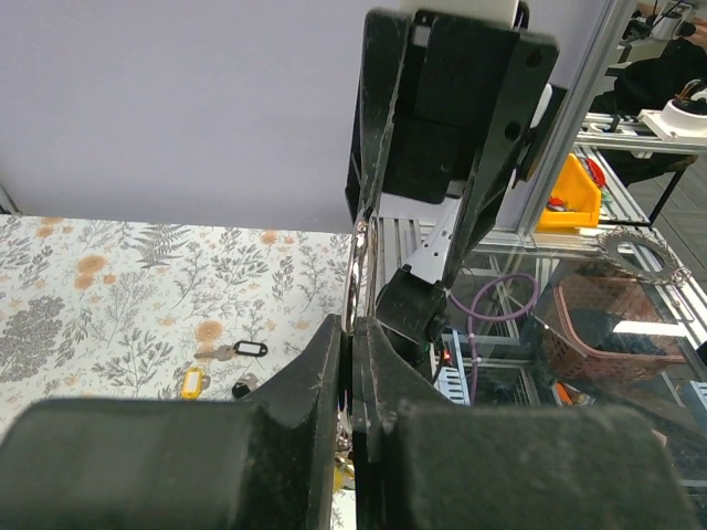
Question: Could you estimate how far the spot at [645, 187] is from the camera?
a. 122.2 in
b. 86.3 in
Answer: b. 86.3 in

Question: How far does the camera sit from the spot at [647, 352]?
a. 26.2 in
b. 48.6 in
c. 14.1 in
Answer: a. 26.2 in

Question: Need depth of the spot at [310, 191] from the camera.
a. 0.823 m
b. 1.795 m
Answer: a. 0.823 m

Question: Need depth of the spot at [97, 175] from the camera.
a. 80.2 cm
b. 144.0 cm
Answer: a. 80.2 cm

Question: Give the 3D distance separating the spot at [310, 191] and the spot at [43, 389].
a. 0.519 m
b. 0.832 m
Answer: a. 0.519 m

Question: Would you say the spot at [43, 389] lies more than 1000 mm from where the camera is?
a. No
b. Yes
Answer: a. No

